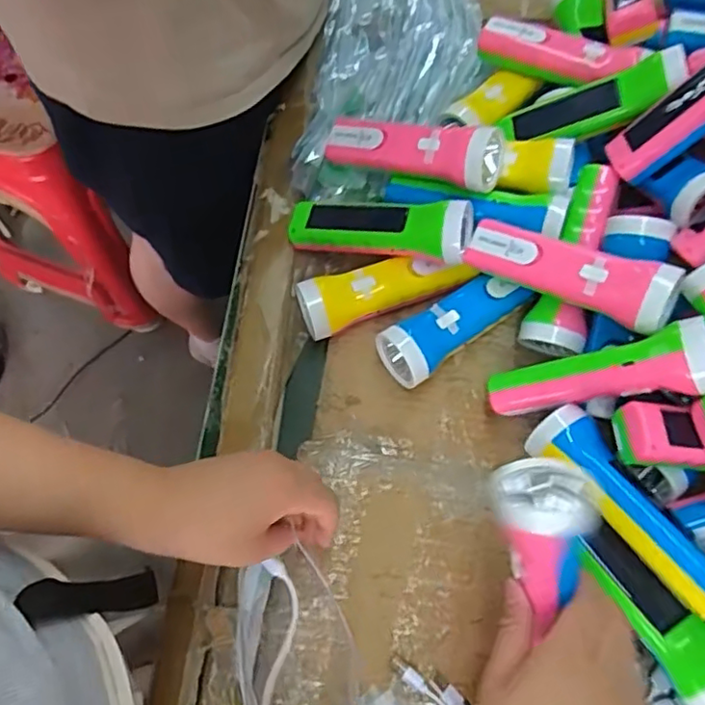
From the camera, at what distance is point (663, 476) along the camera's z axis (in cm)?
47.7

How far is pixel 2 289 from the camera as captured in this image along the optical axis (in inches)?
54.52

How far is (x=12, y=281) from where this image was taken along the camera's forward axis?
4.534 feet

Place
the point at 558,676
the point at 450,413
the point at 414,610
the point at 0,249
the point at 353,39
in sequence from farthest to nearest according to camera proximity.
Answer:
the point at 0,249 → the point at 353,39 → the point at 450,413 → the point at 414,610 → the point at 558,676

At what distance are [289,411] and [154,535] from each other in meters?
0.205

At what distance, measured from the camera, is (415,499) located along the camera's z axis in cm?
50.2

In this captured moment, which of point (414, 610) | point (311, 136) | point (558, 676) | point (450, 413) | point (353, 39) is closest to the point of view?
point (558, 676)

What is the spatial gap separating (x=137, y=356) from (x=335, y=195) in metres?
0.919

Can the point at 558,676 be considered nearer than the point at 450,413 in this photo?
Yes

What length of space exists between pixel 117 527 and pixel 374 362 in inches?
10.62

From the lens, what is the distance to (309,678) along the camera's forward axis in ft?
1.504

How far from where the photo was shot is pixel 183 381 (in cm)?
134.8

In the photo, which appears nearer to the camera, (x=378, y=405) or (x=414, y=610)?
(x=414, y=610)

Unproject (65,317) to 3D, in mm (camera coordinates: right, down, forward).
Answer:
(-654, -80, 1385)

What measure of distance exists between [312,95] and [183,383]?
0.859 meters

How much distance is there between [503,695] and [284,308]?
13.56 inches

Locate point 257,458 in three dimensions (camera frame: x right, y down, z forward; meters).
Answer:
(-0.061, 0.068, 0.392)

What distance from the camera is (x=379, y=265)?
548 millimetres

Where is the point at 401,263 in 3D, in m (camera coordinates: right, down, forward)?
(0.043, -0.079, 0.545)

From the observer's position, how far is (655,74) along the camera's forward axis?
50.8cm

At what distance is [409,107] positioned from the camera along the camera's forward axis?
629mm

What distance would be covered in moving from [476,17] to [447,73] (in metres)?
0.092

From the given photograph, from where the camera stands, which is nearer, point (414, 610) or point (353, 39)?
point (414, 610)
